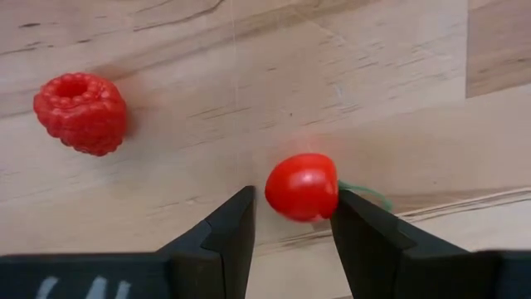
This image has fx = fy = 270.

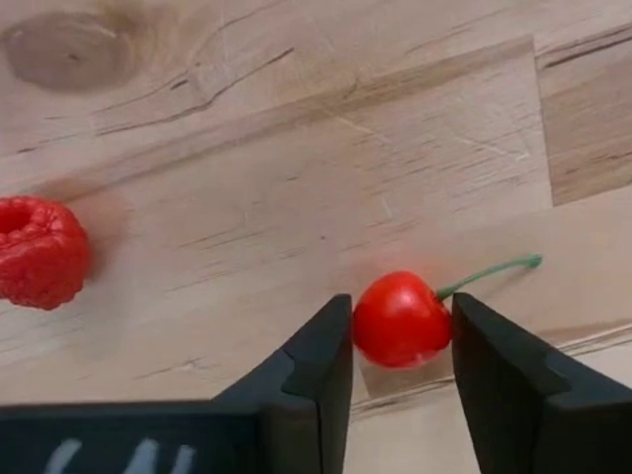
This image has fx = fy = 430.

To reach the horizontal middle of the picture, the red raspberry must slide right.
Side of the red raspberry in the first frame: left.
